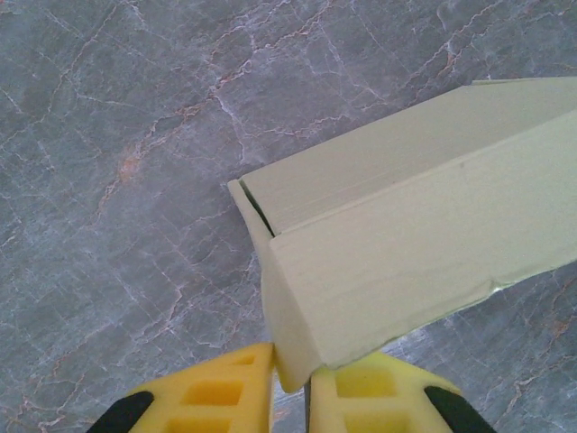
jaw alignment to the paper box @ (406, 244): 32 mm to the right, 23 mm up
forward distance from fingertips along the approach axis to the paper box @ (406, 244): 16 mm
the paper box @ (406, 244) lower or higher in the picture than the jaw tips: higher
